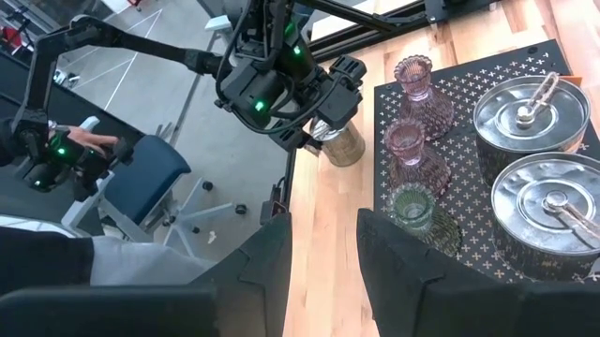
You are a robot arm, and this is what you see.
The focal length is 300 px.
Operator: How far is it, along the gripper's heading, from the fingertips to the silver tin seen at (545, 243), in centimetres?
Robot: 7.6
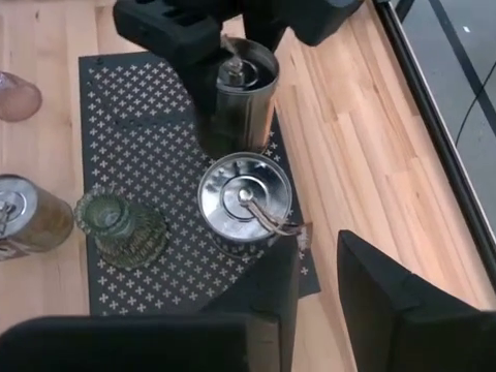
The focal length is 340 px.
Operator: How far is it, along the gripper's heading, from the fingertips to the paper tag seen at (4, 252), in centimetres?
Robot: 24.1
